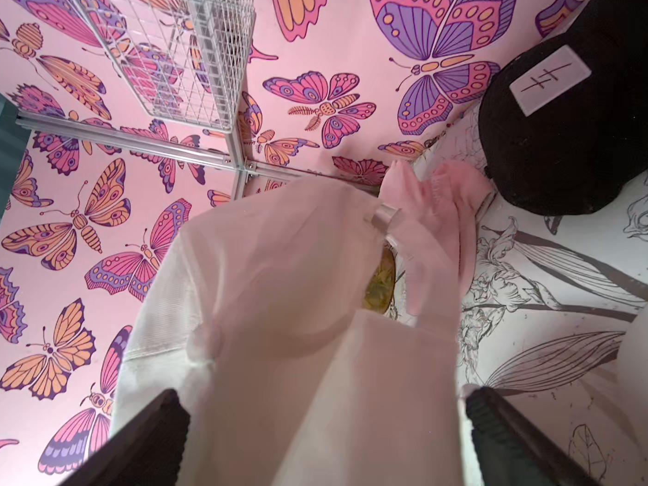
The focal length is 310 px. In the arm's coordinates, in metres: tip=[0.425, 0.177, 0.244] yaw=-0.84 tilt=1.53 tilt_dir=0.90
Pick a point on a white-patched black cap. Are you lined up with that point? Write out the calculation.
White-patched black cap: pixel (585, 116)
Going straight down, the gripper lands: right of the picture
Offset right in the picture ≈ 0.068 m (measured in the arm's xy plane; from this camera angle, the point appears left of the landing spot)
Offset up in the picture ≈ 0.194 m
Picture right, in the arm's axes = (cos(yaw), sin(yaw)) = (cos(-0.84), sin(-0.84)) = (0.667, -0.745)
Picture up, in the arm's axes = (-sin(yaw), cos(yaw)) = (0.745, 0.667)
Move = offset right × picture right + offset up × picture up = 0.068 × (0.667, -0.745) + 0.194 × (0.745, 0.667) = (0.190, 0.079) m
New position = tip + move = (0.425, 0.177) + (0.190, 0.079) = (0.615, 0.256) m
Length of the move = √(0.190² + 0.079²) = 0.206 m
Lined up (within 0.02 m)? 0.206 ≥ 0.02, so no
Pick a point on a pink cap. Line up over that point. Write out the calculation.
Pink cap: pixel (442, 213)
Going straight down, the gripper lands: right of the picture
Offset right in the picture ≈ -0.092 m
Offset up in the picture ≈ 0.301 m
Picture right, in the arm's axes = (cos(yaw), sin(yaw)) = (cos(-0.84), sin(-0.84)) = (0.667, -0.745)
Picture up, in the arm's axes = (-sin(yaw), cos(yaw)) = (0.745, 0.667)
Move = offset right × picture right + offset up × picture up = -0.092 × (0.667, -0.745) + 0.301 × (0.745, 0.667) = (0.163, 0.269) m
New position = tip + move = (0.425, 0.177) + (0.163, 0.269) = (0.588, 0.446) m
Length of the move = √(0.163² + 0.269²) = 0.315 m
Lined up to begin with (within 0.02 m)? 0.315 ≥ 0.02, so no
